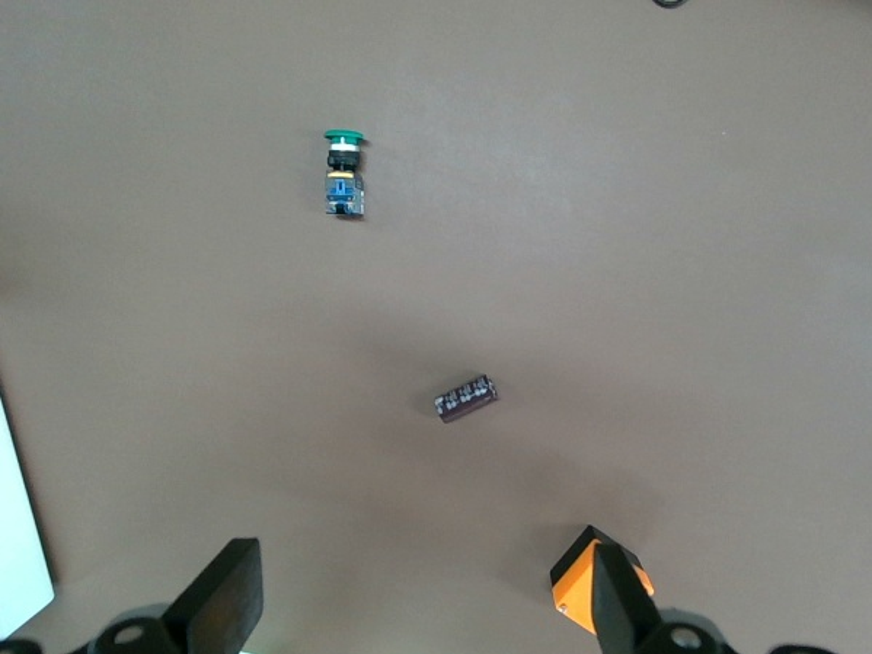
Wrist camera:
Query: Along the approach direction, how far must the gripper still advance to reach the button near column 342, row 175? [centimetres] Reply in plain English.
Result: Projected onto the approach axis, the distance from the fingertips to the button near column 342, row 175 comes to 39.2 centimetres.
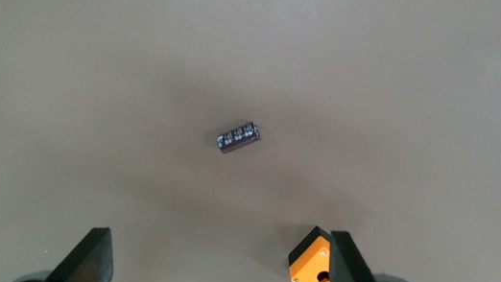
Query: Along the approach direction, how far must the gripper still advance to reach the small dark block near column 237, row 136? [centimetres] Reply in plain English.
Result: Projected onto the approach axis, the distance from the fingertips to the small dark block near column 237, row 136 comes to 40.0 centimetres.
